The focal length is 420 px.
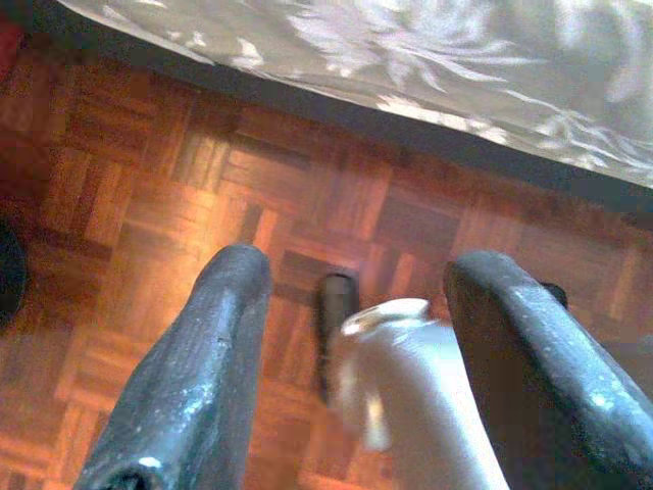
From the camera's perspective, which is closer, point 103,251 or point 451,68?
point 451,68

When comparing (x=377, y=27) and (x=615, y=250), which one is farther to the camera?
(x=615, y=250)

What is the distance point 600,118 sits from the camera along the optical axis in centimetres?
37.3

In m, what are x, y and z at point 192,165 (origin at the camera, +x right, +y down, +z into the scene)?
(-0.218, -0.127, 0.671)

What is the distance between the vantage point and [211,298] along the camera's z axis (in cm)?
7.2

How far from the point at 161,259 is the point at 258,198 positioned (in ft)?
0.61

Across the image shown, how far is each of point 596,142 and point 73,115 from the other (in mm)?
738

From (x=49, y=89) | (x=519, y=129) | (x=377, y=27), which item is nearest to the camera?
(x=377, y=27)

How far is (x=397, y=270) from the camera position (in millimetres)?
684

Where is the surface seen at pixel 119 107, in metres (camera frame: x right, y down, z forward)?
(-0.335, -0.222, 0.668)

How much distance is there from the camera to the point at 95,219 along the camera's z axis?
66.9 cm

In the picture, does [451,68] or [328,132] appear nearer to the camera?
[451,68]

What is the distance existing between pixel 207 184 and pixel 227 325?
642 millimetres

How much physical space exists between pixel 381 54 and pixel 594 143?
0.792 feet

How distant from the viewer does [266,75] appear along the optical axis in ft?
1.51

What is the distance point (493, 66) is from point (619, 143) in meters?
0.17

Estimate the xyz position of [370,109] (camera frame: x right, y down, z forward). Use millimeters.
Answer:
(51, -156, 478)

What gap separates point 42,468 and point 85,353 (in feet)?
0.66

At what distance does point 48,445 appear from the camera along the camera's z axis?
0.67m

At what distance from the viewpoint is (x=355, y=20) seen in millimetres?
327

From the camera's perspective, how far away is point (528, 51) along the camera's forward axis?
317mm

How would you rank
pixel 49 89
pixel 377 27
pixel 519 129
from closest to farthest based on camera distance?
pixel 377 27 < pixel 519 129 < pixel 49 89

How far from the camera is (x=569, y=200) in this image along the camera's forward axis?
0.68 meters
